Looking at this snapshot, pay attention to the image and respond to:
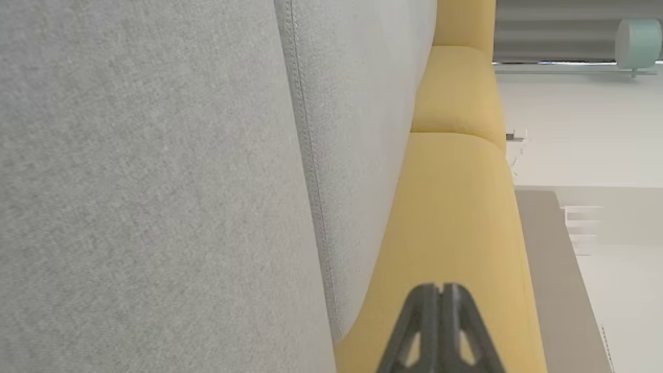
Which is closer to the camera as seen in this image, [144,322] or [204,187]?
[144,322]

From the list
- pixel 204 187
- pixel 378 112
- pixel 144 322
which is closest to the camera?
pixel 144 322

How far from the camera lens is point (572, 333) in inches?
48.38

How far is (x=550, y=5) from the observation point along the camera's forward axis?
3.457 metres

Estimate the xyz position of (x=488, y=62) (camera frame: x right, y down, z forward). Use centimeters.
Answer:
(80.9, -64.5, 262.9)

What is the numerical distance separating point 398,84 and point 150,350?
2.938 ft

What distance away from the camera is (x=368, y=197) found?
78.9cm

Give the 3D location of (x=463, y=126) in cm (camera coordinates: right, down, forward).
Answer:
(44.8, -20.5, 172.5)

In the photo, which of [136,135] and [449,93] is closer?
[136,135]

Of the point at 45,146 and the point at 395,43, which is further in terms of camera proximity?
the point at 395,43

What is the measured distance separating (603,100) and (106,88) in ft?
10.293

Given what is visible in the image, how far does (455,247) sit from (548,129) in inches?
66.80

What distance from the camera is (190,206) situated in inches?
9.74

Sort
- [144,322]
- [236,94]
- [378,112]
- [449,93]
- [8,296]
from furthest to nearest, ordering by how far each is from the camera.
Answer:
[449,93]
[378,112]
[236,94]
[144,322]
[8,296]

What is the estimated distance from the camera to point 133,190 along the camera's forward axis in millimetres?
211

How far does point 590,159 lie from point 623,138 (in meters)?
0.351

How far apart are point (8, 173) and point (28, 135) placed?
0.014 meters

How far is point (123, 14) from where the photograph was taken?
0.695ft

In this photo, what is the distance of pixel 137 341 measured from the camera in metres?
0.207

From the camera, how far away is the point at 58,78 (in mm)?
180

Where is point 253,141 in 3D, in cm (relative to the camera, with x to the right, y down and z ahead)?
(-4.4, -2.5, 32.1)

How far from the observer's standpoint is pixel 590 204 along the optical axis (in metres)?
1.944

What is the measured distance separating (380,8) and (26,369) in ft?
2.672
